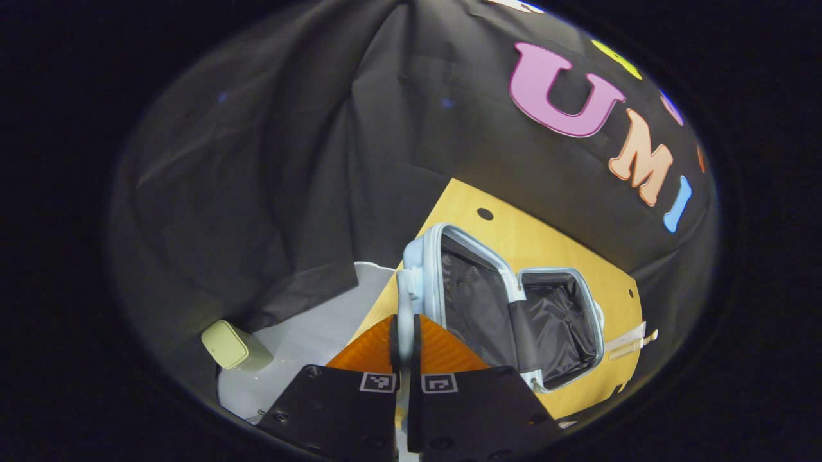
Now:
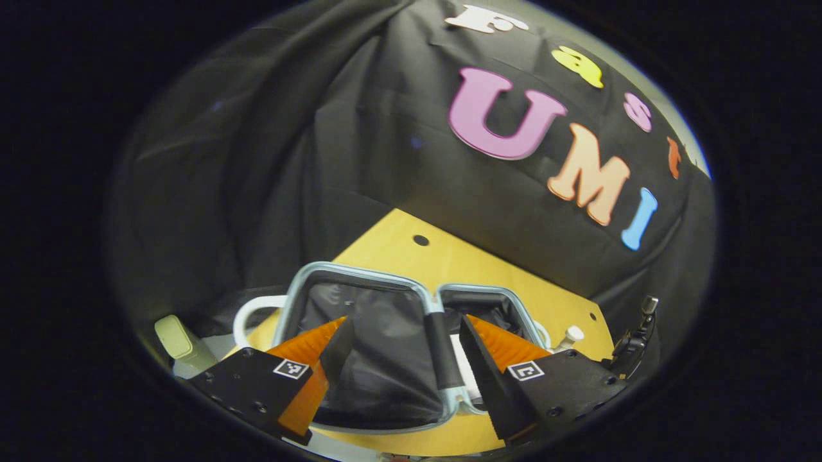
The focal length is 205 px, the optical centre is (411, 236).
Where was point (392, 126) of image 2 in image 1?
[445, 94]
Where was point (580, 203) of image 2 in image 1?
[634, 183]
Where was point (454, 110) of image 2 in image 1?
[515, 84]
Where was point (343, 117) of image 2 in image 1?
[386, 86]
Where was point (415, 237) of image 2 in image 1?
[479, 211]
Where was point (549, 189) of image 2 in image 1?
[609, 168]
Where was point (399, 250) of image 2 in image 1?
[468, 225]
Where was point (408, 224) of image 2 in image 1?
[469, 196]
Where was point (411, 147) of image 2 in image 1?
[469, 117]
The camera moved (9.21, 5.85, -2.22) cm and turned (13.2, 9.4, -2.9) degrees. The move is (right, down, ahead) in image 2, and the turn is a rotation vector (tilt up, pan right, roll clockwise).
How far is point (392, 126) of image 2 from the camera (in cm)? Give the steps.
In image 1: (445, 94)
Lens distortion: too large to triangulate
Depth ≈ 54.8 cm
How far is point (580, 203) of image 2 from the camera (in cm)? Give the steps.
In image 1: (634, 183)
Lens distortion: too large to triangulate
Depth ≈ 50.3 cm
